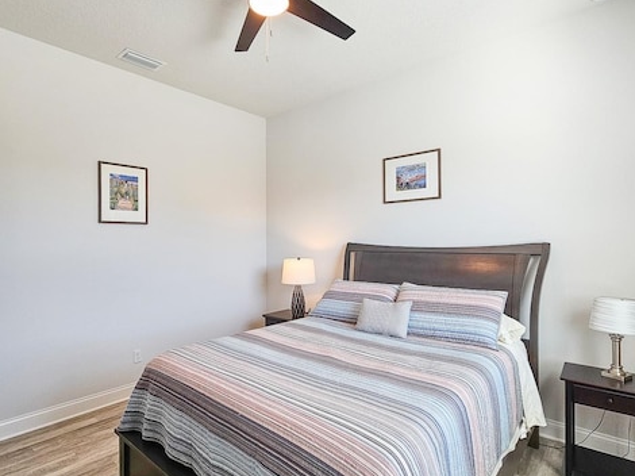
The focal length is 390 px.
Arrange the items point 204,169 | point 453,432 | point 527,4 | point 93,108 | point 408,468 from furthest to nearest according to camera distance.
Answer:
point 204,169
point 93,108
point 527,4
point 453,432
point 408,468

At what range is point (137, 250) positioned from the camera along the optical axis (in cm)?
331

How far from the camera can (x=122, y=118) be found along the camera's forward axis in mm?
3185

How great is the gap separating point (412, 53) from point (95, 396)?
375 cm

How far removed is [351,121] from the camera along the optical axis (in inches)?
149

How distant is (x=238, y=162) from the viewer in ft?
13.9

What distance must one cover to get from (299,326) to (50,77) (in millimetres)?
2624

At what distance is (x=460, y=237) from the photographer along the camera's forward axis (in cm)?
314

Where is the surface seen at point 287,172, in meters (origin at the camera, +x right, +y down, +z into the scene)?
(-0.36, -0.74, 4.32)

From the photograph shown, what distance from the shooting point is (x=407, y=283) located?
3159mm

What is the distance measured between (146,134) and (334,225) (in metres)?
1.96

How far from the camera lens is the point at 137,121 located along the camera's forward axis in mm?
3291

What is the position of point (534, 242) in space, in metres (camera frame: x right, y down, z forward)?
(1.49, 0.03, 2.80)

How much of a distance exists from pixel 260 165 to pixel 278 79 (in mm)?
1215

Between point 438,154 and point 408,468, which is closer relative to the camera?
point 408,468

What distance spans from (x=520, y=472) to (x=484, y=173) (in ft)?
6.48

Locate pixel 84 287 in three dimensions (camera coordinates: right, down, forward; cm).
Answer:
(-187, 39, 297)

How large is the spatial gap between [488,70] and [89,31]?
2.93 metres

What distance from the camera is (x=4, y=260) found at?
2541mm

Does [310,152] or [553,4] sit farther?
[310,152]

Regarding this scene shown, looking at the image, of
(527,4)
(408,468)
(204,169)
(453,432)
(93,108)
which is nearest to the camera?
(408,468)

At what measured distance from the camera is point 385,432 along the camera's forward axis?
4.22 ft

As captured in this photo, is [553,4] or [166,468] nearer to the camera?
[166,468]
